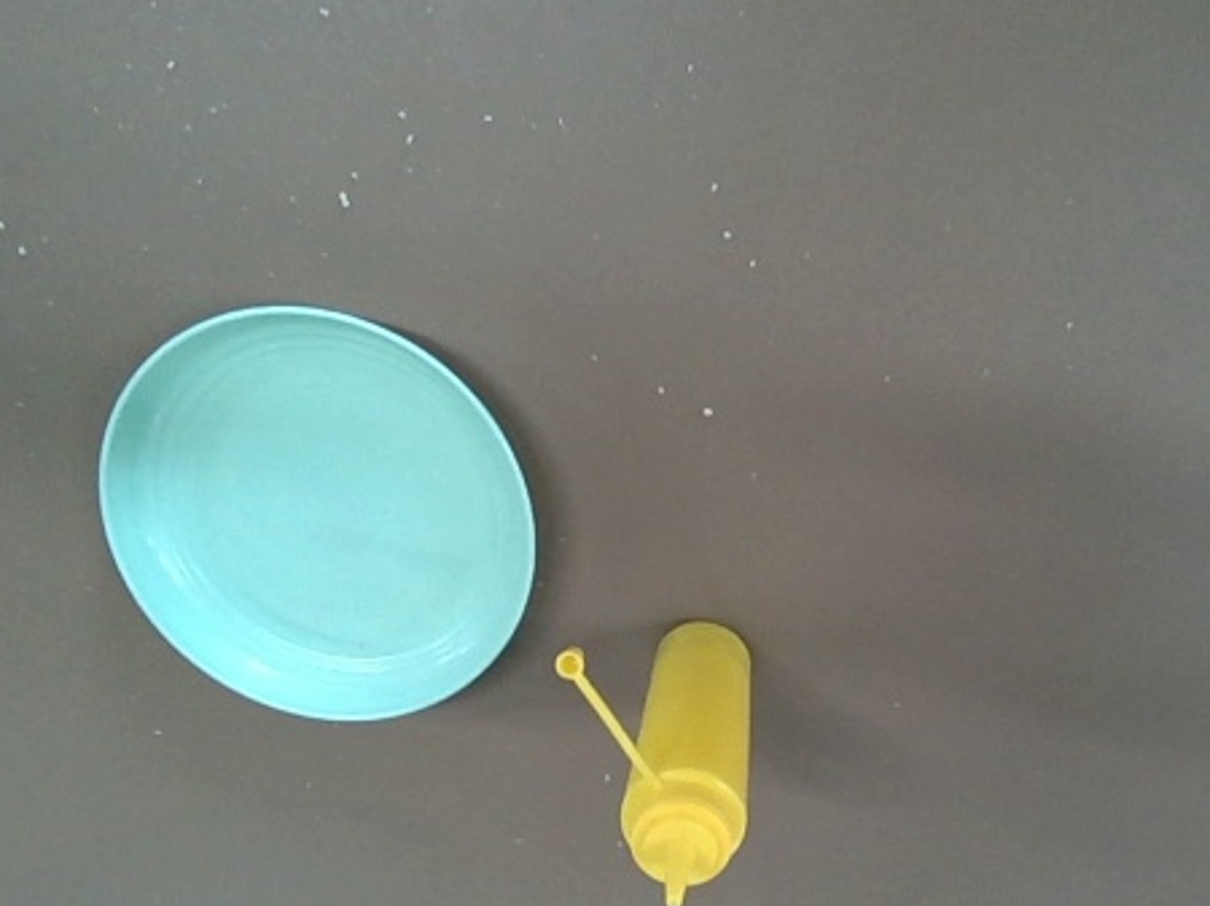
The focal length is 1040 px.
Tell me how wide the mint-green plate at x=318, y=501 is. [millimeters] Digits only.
198
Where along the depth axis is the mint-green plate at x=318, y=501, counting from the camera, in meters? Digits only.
0.491
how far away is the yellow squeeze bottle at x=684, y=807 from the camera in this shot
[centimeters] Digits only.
37.6
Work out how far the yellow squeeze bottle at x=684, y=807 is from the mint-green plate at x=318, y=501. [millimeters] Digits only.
245
